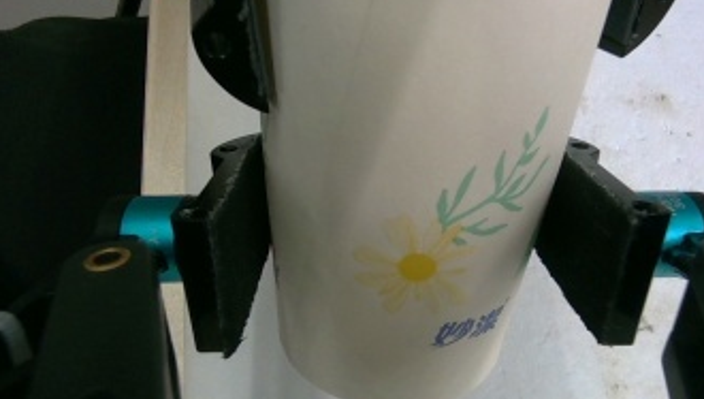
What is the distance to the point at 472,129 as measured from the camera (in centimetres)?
5.8

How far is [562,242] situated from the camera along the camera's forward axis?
0.273 feet

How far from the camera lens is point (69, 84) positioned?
0.28 m

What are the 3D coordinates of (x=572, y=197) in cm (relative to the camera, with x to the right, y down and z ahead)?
(3.8, 0.0, 8.0)

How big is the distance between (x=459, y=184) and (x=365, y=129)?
0.01m

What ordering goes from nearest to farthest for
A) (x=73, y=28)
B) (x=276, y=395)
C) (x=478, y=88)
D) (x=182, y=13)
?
(x=478, y=88) → (x=276, y=395) → (x=182, y=13) → (x=73, y=28)

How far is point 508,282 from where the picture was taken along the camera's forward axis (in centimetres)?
7.9

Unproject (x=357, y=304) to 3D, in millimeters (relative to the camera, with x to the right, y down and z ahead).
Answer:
(1, 17, 74)

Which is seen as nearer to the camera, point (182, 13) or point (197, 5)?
point (197, 5)

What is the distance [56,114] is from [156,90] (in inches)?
5.28

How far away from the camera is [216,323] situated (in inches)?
2.77

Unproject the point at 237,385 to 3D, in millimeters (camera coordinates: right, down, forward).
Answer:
(-35, 58, 146)

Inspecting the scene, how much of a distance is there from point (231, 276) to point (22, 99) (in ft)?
0.88

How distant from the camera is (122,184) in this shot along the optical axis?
0.885 ft

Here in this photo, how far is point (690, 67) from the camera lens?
22.1cm

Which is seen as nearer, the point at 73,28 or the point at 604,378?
the point at 604,378

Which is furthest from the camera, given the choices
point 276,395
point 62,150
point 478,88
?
point 62,150

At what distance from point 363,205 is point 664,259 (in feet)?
0.16

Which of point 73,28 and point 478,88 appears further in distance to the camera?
point 73,28

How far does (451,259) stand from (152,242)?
4.4cm

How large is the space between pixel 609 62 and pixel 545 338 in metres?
0.14

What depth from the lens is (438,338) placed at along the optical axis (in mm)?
77

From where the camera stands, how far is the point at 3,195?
254 mm
